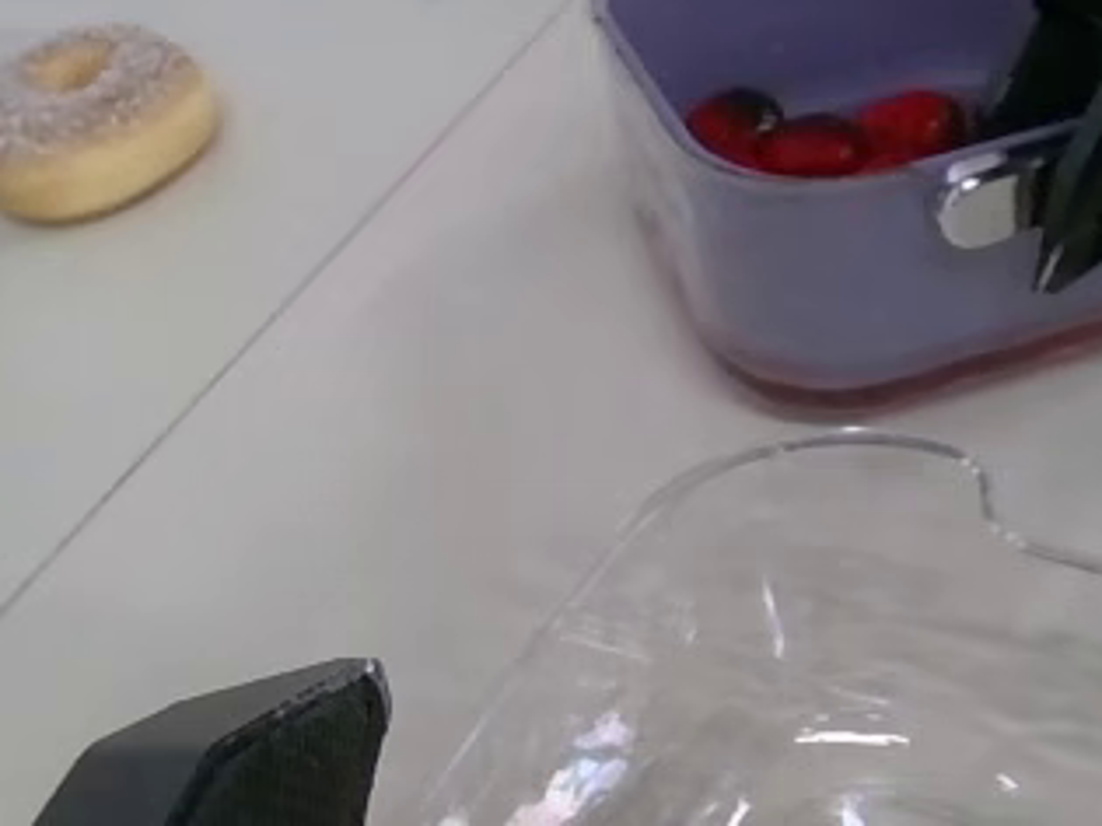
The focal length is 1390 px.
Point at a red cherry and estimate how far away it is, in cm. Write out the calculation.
Location: (816, 145)
Edges: (757, 147), (869, 147)
Apparent size = 869 − 757 = 112 px
True size ≈ 3.2 cm
Depth = focal length × true size ÷ apparent size = 1390 × 3.2 ÷ 112 = 39.7 cm
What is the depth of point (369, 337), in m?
0.399
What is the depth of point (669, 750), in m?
0.287
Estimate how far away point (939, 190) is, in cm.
30.5
